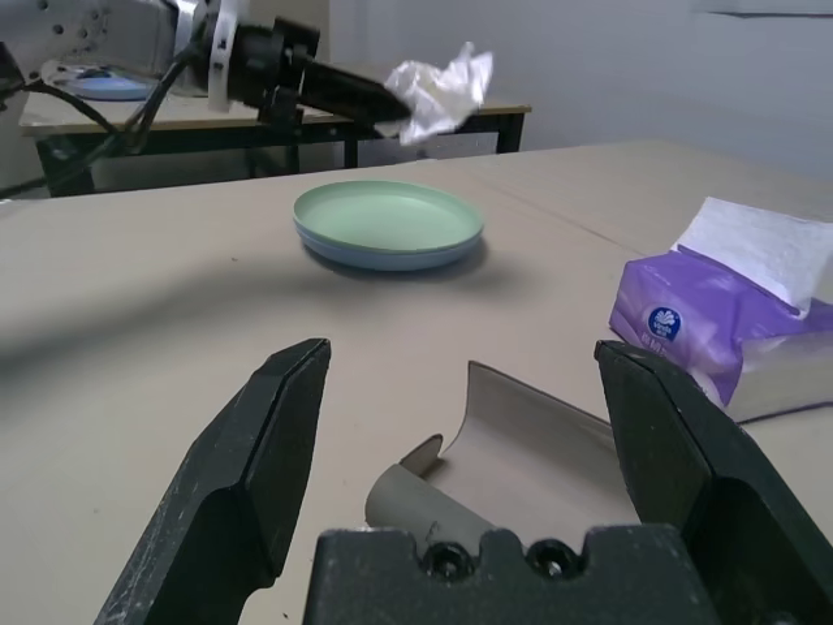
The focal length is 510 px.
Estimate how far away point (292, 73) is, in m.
0.349
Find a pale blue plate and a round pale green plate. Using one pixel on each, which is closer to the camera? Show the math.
Pale blue plate: pixel (392, 258), depth ≈ 43.4 cm
Round pale green plate: pixel (392, 215), depth ≈ 55.9 cm
Depths: 43.4 < 55.9
Closer to the camera: pale blue plate
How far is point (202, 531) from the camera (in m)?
0.072
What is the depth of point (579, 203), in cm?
68.9
